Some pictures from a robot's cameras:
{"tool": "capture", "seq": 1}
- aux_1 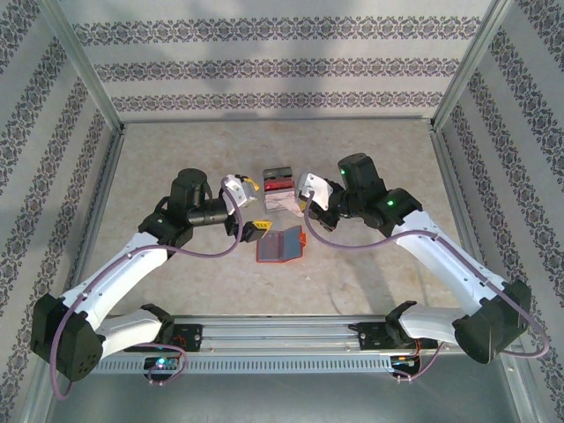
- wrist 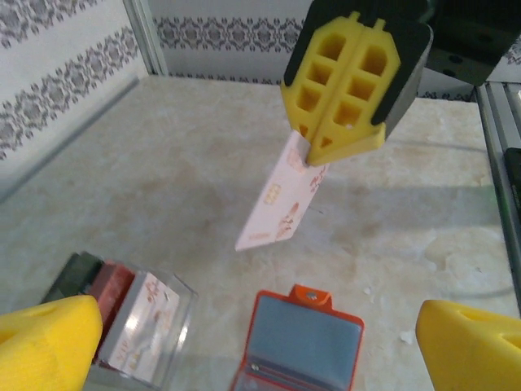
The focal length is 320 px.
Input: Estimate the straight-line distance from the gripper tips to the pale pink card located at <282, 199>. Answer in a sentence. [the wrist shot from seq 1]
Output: The distance from the fingertips to the pale pink card located at <282, 199> is 6.6 cm.
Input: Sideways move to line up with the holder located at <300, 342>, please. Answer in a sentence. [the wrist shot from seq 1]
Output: In the left-right direction, the holder located at <300, 342> is displaced from the claw by 4.1 cm right.
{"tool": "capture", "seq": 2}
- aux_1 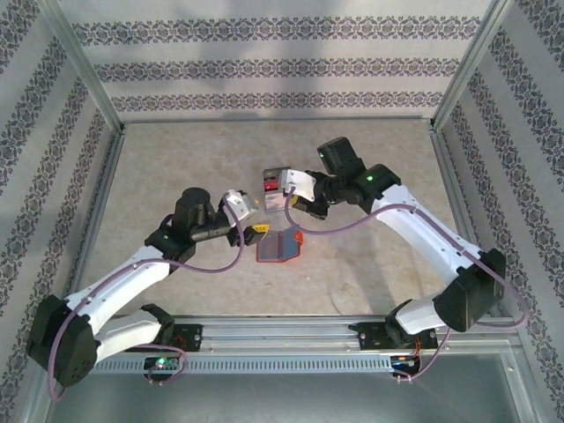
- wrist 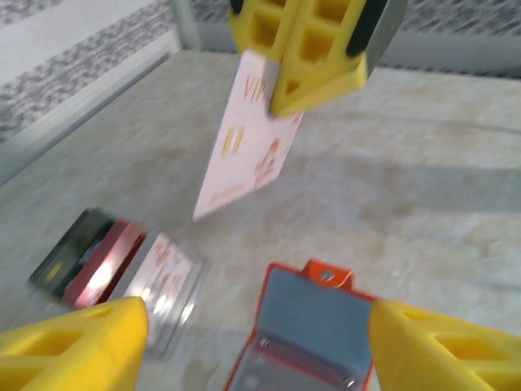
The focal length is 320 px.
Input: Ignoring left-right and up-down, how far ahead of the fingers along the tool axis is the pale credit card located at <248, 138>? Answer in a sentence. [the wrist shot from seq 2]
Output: Counting only the direction the gripper points, the pale credit card located at <248, 138> is ahead of the jaw tips by 4.4 cm.
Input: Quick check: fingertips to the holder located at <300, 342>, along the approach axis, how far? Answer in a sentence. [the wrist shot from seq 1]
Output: Ignoring sideways offset, the holder located at <300, 342> is ahead of the fingertips along the approach axis by 13.8 cm.
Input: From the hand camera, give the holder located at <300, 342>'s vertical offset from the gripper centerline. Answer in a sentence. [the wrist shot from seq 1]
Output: In the wrist view, the vertical jog that puts the tool tip in line with the holder located at <300, 342> is 17.8 cm down.
